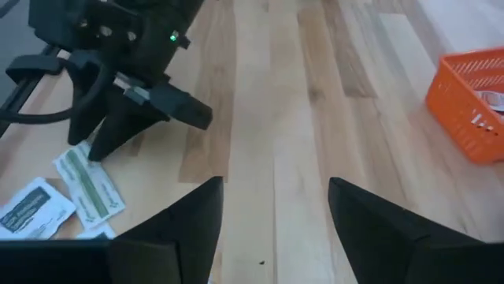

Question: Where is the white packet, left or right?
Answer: Left

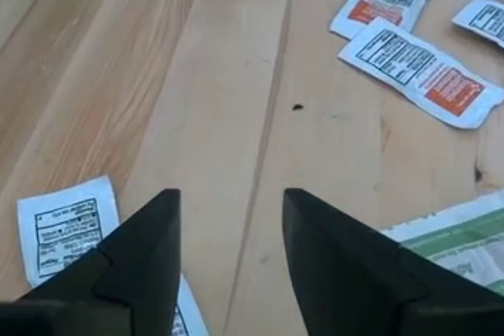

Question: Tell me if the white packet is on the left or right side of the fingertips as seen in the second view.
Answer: Right

